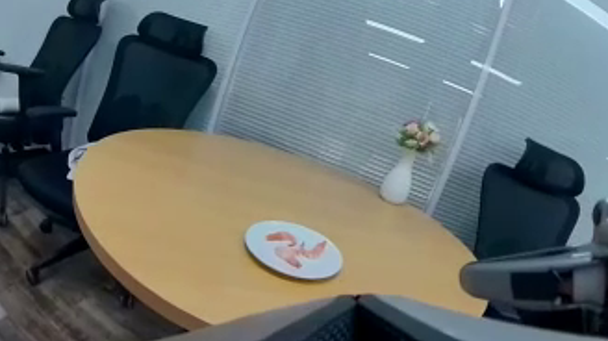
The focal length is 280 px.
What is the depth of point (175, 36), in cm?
110.2
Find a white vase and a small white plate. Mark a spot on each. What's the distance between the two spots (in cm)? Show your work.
White vase: at (395, 191), depth ~ 92.8 cm
Small white plate: at (291, 251), depth ~ 39.4 cm
Offset across the image ~ 25.4 cm
Depth offset = 92.8 - 39.4 = 53.4 cm
Straight-line distance = sqrt(offset across the image**2 + depth offset**2) = sqrt(25.4**2 + 53.4**2) = 59.1 cm
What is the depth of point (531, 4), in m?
1.02
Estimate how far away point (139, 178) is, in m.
0.42
